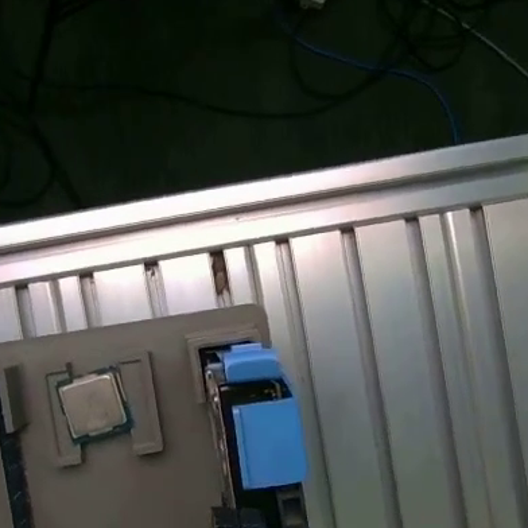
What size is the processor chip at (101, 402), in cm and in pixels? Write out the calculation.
Real size ≈ 3.5 cm
Edges: (65, 414), (123, 396)
Apparent size = √((123 − 65)² + (414 − 396)²) = 61 px
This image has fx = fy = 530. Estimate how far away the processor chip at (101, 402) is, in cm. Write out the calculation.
Depth = focal length × real size ÷ apparent size = 530 × 3.5 ÷ 61 = 30.4 cm
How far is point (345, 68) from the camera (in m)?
1.15
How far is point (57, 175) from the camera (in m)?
1.14
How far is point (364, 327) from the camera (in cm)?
32.3
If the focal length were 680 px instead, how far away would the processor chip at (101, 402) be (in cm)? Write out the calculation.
Depth = focal length × real size ÷ apparent size = 680 × 3.5 ÷ 61 = 39.0 cm
